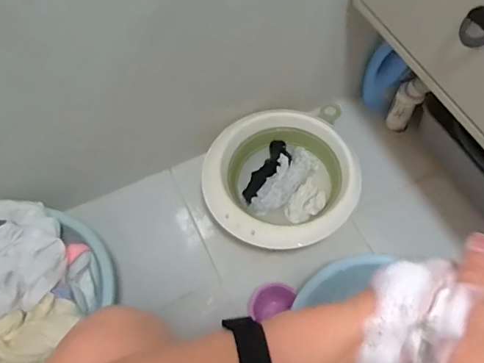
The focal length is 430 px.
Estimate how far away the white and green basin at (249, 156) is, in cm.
87.6
